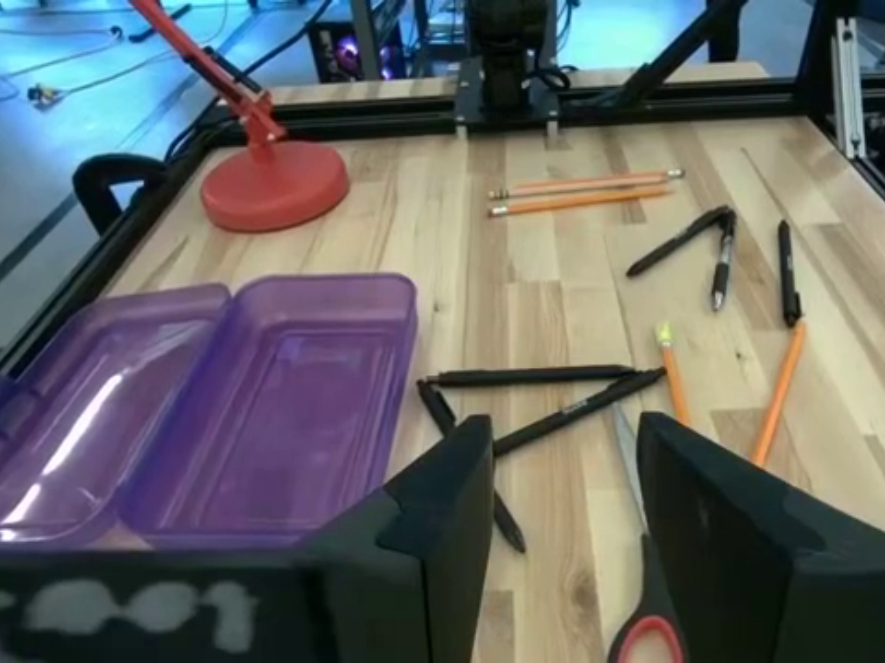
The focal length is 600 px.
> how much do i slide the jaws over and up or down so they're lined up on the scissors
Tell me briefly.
About 5.7 cm to the right and 17.5 cm down.
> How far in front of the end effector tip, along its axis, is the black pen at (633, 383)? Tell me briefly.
About 27.5 cm, forward only.
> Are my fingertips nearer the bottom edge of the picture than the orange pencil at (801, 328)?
Yes.
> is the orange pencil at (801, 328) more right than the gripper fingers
yes
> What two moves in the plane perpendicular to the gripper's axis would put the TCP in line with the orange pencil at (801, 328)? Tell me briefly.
You'd move 20.0 cm to the right and 8.9 cm down.
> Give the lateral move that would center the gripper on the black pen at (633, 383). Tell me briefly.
About 6.8 cm to the right, I think.
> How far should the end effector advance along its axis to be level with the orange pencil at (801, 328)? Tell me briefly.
32.1 cm forward.
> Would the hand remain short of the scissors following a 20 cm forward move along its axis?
no
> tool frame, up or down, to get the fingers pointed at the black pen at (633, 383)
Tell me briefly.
It's down.
